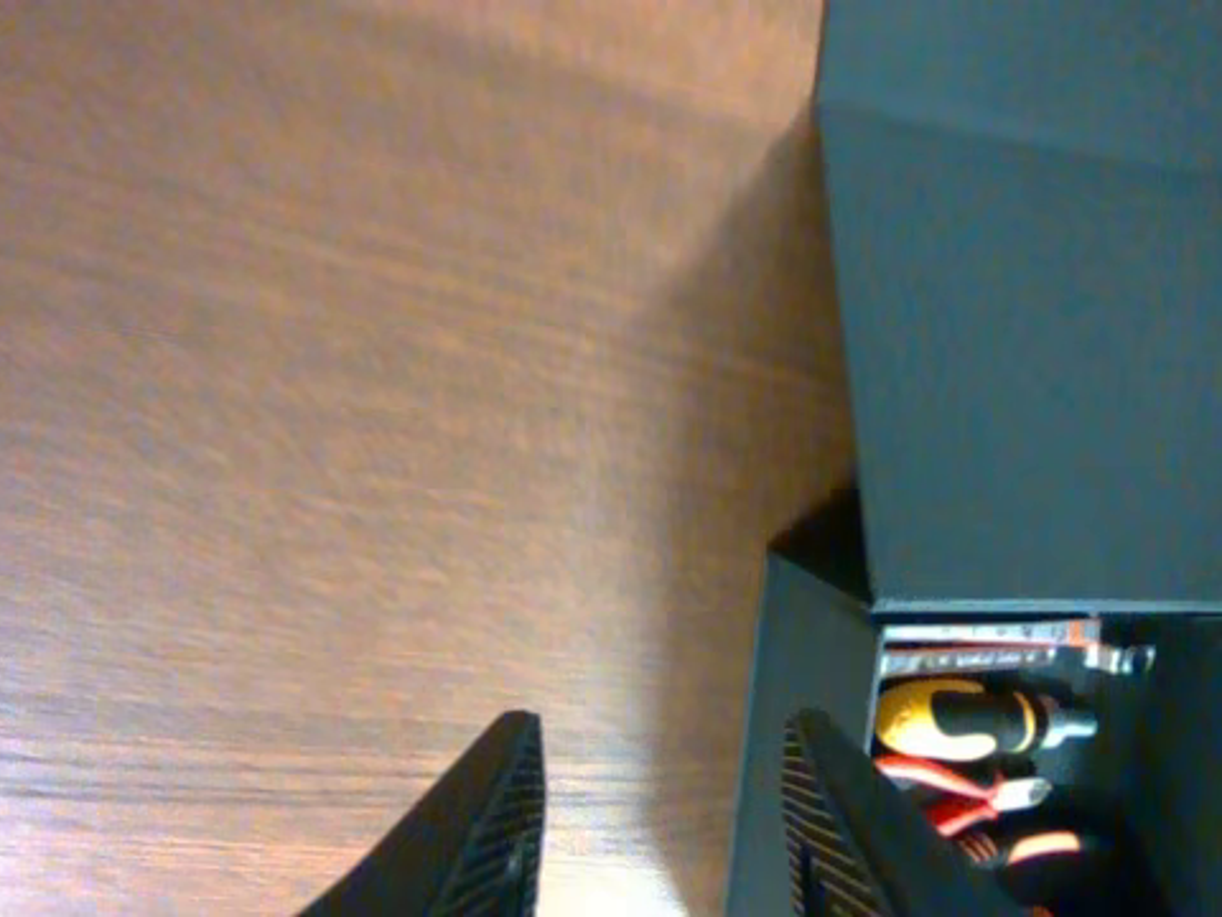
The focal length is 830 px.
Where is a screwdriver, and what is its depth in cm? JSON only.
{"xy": [948, 722], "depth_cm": 31.9}
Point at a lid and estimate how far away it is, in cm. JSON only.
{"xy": [1093, 462], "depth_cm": 25.8}
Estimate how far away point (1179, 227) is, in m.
0.320
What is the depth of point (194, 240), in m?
0.249
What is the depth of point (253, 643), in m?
0.271
